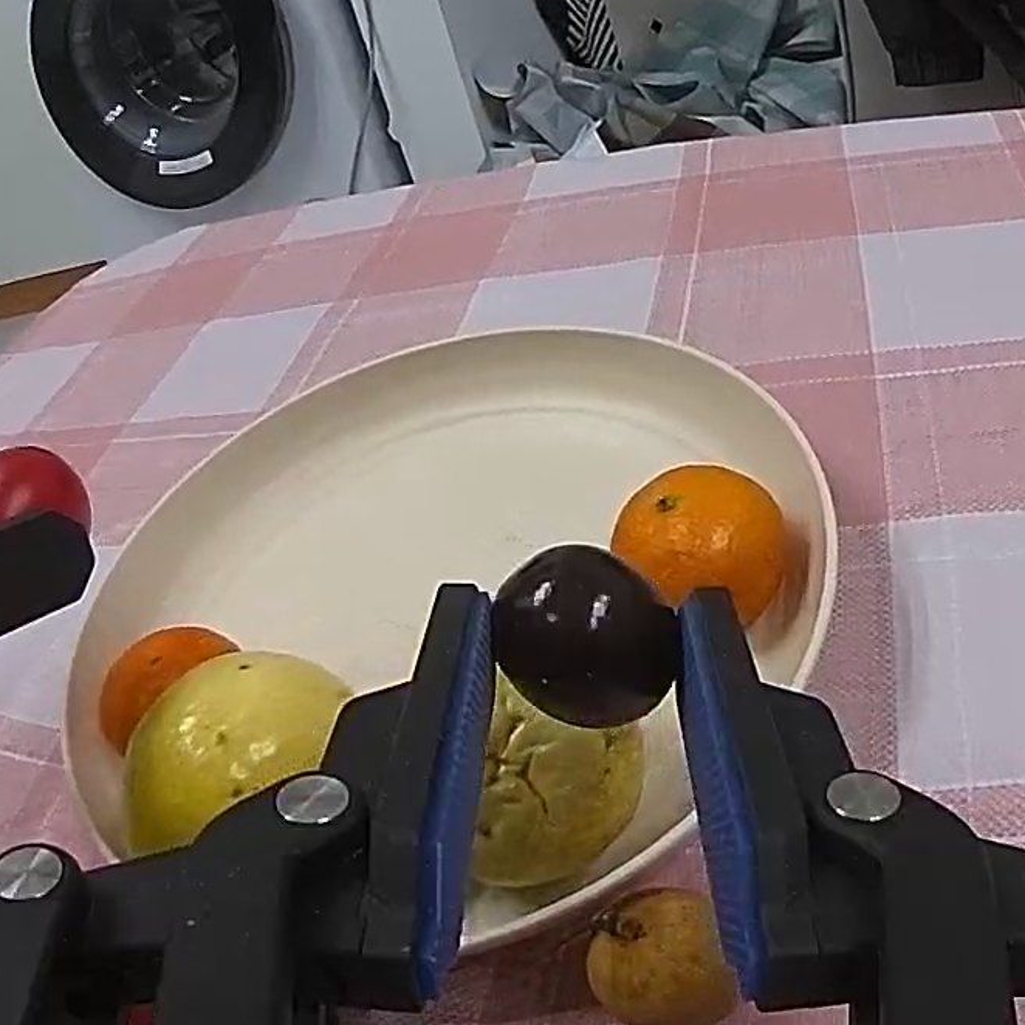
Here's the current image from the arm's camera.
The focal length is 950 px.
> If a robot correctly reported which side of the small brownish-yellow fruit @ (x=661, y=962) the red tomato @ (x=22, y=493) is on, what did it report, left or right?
left
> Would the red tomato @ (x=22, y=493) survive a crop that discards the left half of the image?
no
